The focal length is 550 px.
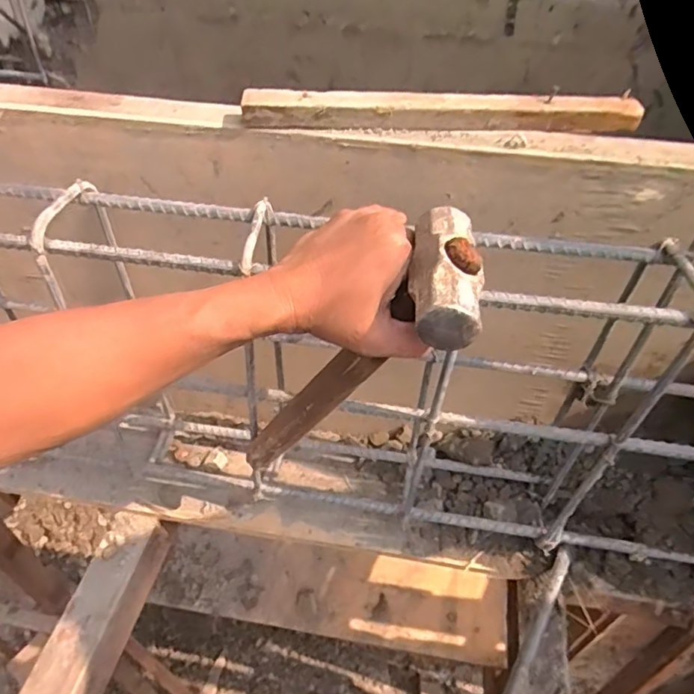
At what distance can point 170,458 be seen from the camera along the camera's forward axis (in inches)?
27.81

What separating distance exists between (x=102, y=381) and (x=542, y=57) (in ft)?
2.834

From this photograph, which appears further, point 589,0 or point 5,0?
point 5,0

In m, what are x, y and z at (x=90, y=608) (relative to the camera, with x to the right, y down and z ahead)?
(-0.276, 0.281, 0.593)

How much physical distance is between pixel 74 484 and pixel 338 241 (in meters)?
0.520

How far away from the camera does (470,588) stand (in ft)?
5.235

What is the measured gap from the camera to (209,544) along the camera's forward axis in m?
1.726

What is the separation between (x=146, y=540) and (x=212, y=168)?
0.433 m

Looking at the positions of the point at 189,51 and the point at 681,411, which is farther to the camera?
the point at 189,51

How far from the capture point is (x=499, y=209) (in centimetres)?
49.2

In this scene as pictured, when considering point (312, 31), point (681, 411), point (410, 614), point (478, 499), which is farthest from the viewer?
point (410, 614)

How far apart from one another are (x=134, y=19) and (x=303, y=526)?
36.54 inches

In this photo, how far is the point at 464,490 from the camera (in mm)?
660

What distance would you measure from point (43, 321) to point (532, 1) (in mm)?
857

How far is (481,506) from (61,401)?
475 millimetres

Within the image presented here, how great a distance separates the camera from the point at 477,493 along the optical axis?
2.142 ft

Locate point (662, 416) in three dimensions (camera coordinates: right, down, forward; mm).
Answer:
(337, 75, 590)

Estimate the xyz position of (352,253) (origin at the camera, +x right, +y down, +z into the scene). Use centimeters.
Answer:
(0.4, -6.1, 35.5)

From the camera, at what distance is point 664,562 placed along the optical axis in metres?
0.600

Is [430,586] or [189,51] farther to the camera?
[430,586]

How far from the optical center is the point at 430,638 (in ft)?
5.089

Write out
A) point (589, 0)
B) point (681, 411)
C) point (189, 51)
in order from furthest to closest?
1. point (189, 51)
2. point (589, 0)
3. point (681, 411)

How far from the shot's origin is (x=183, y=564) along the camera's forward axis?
5.579 ft
